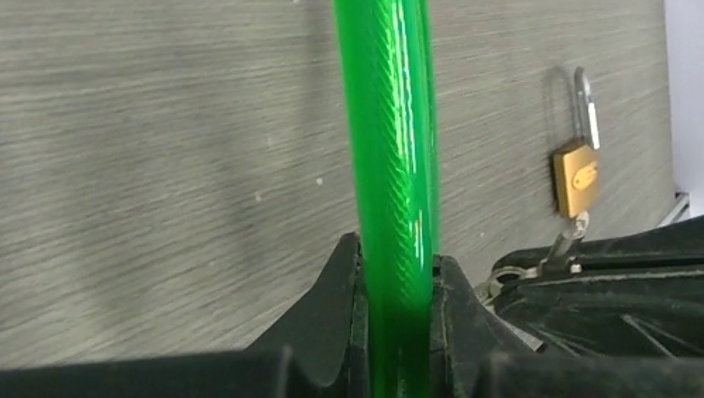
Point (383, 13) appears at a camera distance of 0.085 metres.
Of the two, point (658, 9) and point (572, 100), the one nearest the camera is point (572, 100).
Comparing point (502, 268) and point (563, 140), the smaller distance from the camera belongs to point (502, 268).
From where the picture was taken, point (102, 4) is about 0.204 metres away.
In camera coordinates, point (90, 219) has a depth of 0.204 metres.
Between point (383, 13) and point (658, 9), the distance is 0.694 metres.
